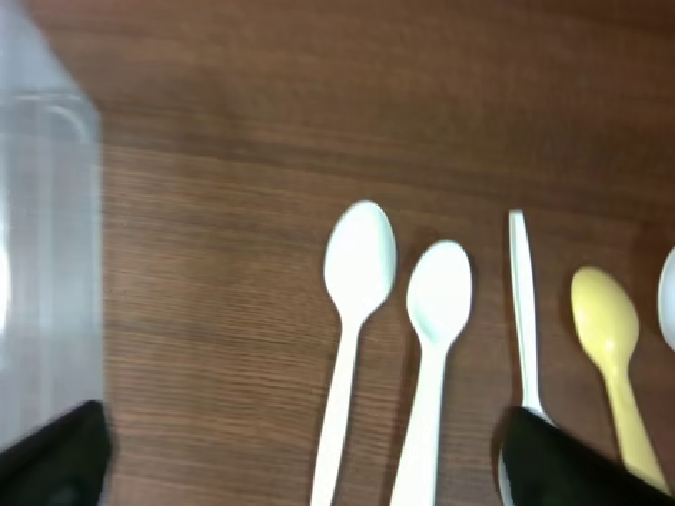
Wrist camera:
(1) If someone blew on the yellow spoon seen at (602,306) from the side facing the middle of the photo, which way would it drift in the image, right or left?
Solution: right
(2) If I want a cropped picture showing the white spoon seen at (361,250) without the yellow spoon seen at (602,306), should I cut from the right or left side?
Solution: right
